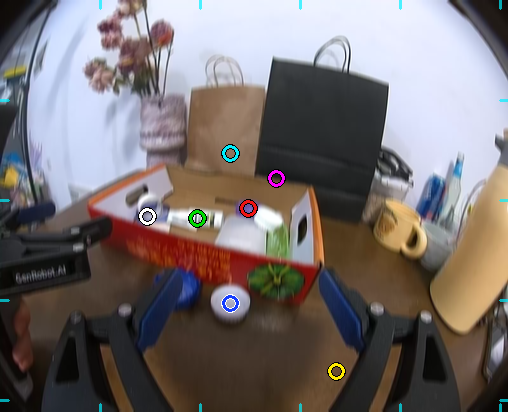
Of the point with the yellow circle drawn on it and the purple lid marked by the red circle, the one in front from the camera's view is the point with the yellow circle drawn on it.
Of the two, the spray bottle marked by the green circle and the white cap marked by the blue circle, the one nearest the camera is the white cap.
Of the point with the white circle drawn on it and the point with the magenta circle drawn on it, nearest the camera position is the point with the white circle drawn on it.
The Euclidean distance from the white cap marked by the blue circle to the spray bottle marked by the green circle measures six inches.
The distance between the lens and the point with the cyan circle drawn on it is seventeen inches.
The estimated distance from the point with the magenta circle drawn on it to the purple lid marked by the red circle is four inches.
